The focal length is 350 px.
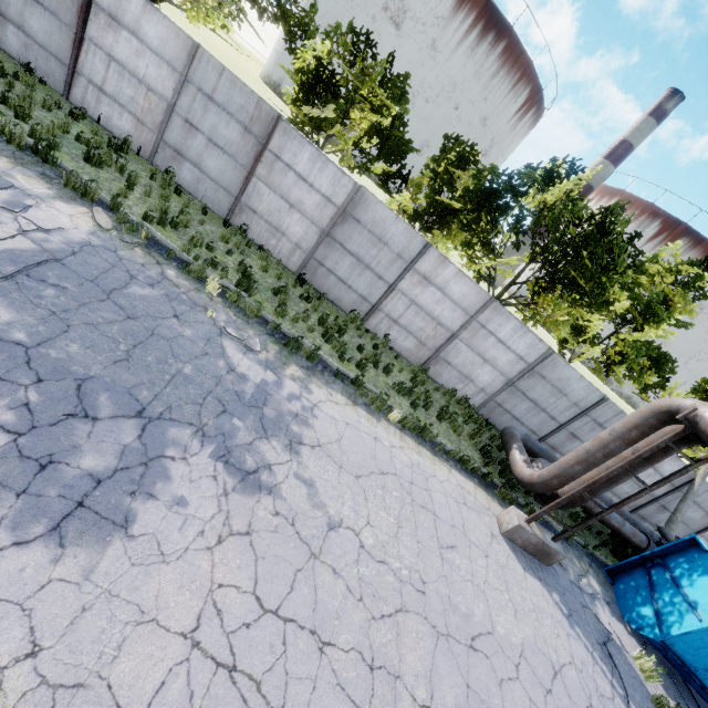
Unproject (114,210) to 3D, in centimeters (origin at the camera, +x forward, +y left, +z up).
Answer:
(841, 569, 341)

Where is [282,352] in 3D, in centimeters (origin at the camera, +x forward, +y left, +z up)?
(872, 176, 4)

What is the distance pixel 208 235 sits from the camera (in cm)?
1059

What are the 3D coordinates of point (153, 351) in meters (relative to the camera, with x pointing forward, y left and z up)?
(6.23, 3.54, 0.05)

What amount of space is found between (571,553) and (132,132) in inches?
745

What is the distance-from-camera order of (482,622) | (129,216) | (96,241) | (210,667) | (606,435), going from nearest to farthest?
(210,667)
(482,622)
(96,241)
(129,216)
(606,435)

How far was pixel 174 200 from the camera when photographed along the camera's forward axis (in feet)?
35.3

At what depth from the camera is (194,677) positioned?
3625 millimetres

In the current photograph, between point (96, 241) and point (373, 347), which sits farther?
point (373, 347)

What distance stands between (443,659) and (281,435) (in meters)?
4.44

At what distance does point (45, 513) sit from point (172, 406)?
212 cm

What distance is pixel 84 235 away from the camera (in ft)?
23.7

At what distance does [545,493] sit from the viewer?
9.92 metres

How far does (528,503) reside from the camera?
10.8 meters

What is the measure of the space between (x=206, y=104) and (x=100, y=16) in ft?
11.2

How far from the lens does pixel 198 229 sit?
10.4m

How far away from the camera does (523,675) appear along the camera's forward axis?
20.8ft

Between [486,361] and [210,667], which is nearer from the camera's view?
[210,667]

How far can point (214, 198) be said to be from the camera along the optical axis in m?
11.7

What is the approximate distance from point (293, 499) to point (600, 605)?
9.79m

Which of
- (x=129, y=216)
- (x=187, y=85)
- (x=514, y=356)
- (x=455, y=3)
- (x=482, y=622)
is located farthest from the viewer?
(x=455, y=3)

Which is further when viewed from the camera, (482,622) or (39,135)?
(39,135)

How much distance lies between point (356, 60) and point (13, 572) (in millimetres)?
18927
